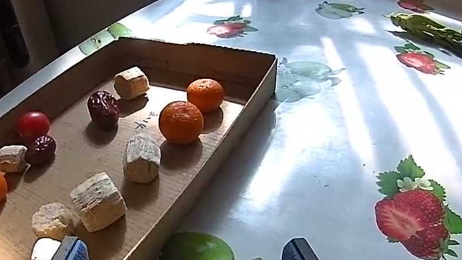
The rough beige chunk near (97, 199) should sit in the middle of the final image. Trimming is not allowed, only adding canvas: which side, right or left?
left

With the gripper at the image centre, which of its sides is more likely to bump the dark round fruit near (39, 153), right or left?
left

